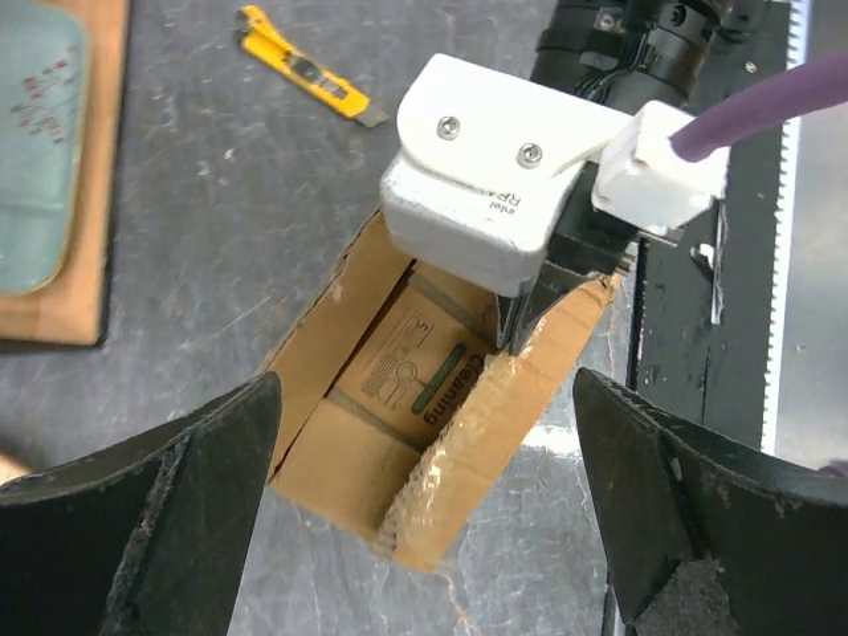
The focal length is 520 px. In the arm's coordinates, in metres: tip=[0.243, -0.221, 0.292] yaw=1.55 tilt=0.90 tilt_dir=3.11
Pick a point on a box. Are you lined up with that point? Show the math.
Box: at (407, 414)
Spot straight below the gripper: (425, 357)
Offset right in the image: about -0.011 m
Offset up in the image: about -0.034 m
Image right, in the arm's axes = (cos(yaw), sin(yaw)) = (cos(1.55), sin(1.55)) = (0.021, 1.000)
Image up, in the arm's axes = (-sin(yaw), cos(yaw)) = (-1.000, 0.021)
Move = offset right * image right + offset up * image up = -0.011 * (0.021, 1.000) + (-0.034) * (-1.000, 0.021) = (0.034, -0.012) m
Goal = tip + move = (0.243, -0.221) + (0.034, -0.012) = (0.277, -0.233) m
Length of the move = sqrt(0.034^2 + (-0.012)^2) = 0.036 m
Lined up (within 0.02 m)? 0.036 >= 0.02, so no
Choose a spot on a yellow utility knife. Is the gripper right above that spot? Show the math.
Yellow utility knife: at (260, 39)
Spot straight below the gripper: (425, 357)
Offset right in the image: about -0.135 m
Offset up in the image: about 0.257 m
Image right, in the arm's axes = (cos(yaw), sin(yaw)) = (cos(1.55), sin(1.55)) = (0.021, 1.000)
Image up, in the arm's axes = (-sin(yaw), cos(yaw)) = (-1.000, 0.021)
Move = offset right * image right + offset up * image up = -0.135 * (0.021, 1.000) + 0.257 * (-1.000, 0.021) = (-0.260, -0.130) m
Goal = tip + move = (0.243, -0.221) + (-0.260, -0.130) = (-0.017, -0.351) m
Length of the move = sqrt((-0.260)^2 + (-0.130)^2) = 0.291 m
Lined up (within 0.02 m)? 0.291 >= 0.02, so no
